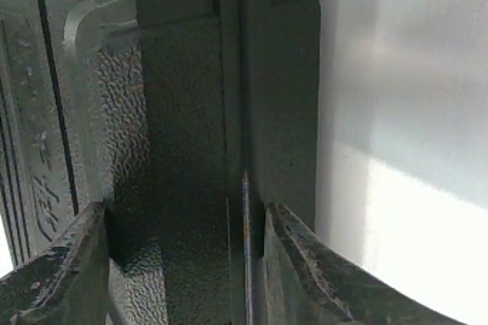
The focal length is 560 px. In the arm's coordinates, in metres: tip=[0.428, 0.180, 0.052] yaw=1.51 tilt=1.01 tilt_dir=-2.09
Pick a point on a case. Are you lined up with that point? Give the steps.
Case: pixel (167, 24)
Where the gripper would land if lowered straight down: (312, 164)
Offset right in the picture ≈ 0.001 m
Offset up in the picture ≈ 0.052 m
Picture right, in the arm's axes = (cos(yaw), sin(yaw)) = (cos(1.51), sin(1.51)) = (0.061, 0.998)
Picture up, in the arm's axes = (-sin(yaw), cos(yaw)) = (-0.998, 0.061)
Move = offset right · picture right + offset up · picture up = 0.001 · (0.061, 0.998) + 0.052 · (-0.998, 0.061) = (-0.052, 0.004) m
Goal = tip + move = (0.428, 0.180) + (-0.052, 0.004) = (0.376, 0.184) m
Distance to move = √((-0.052)² + 0.004²) = 0.052 m
Lined up (within 0.02 m)? 0.052 ≥ 0.02, so no
